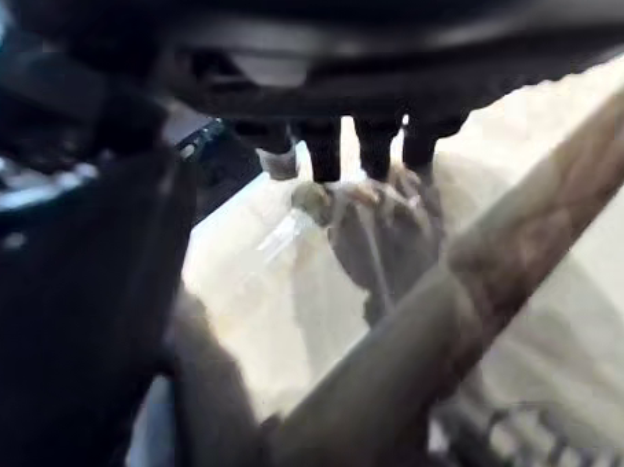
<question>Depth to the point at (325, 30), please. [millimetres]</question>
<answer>42 mm</answer>
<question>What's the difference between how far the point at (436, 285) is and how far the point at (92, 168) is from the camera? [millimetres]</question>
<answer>48 mm</answer>
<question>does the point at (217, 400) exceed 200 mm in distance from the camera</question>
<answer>No</answer>
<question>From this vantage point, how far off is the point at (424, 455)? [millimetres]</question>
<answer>92 mm</answer>
